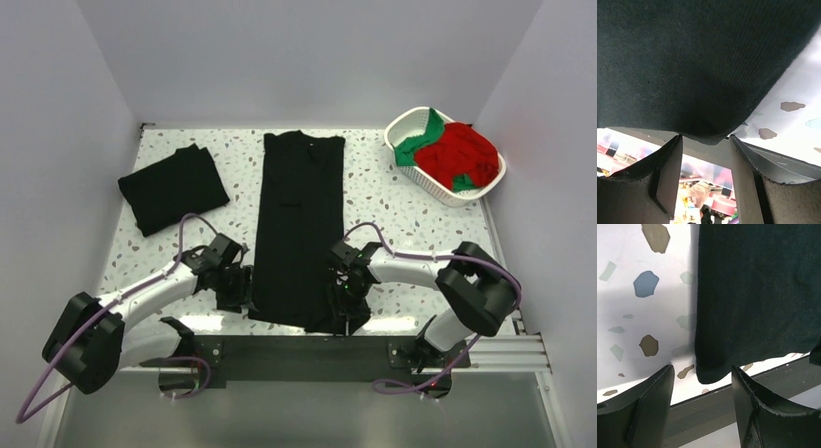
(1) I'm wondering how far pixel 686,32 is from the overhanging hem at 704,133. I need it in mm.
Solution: 59
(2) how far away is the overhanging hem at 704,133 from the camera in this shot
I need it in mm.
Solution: 104
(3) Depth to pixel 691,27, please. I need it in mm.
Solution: 57
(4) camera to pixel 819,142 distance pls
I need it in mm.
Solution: 112
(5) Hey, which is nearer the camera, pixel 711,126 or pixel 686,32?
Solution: pixel 686,32
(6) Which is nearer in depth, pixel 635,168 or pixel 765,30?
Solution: pixel 765,30
